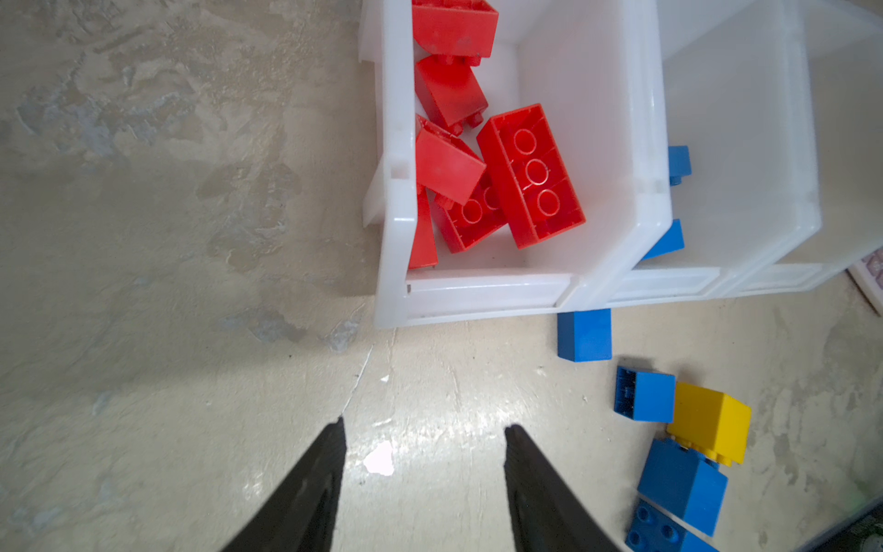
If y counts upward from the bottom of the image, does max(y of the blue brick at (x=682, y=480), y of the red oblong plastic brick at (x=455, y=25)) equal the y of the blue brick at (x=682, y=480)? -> no
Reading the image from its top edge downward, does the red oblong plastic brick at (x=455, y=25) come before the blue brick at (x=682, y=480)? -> yes
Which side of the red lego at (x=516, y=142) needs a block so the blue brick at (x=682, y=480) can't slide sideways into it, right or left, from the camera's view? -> right
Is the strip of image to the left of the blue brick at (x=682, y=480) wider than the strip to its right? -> yes
